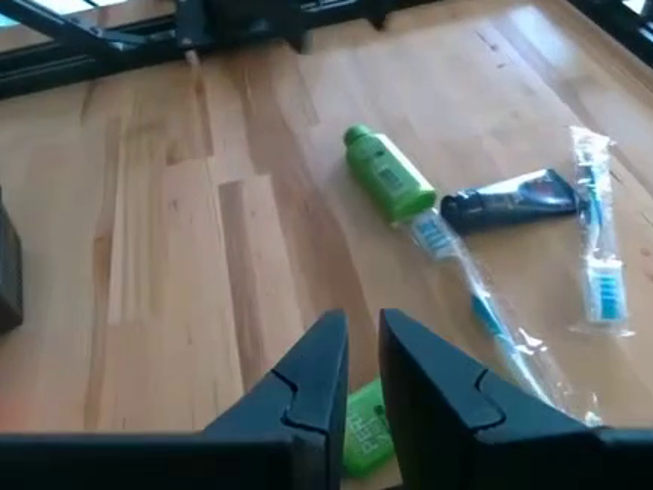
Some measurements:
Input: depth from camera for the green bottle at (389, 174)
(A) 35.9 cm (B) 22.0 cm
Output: A
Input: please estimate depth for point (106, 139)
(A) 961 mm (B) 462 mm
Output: B
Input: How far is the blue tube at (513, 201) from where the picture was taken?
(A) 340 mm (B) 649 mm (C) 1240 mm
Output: A
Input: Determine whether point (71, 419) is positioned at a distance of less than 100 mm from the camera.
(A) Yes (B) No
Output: B
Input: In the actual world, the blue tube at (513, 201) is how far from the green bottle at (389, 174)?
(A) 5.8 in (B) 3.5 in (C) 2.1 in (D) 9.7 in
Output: B
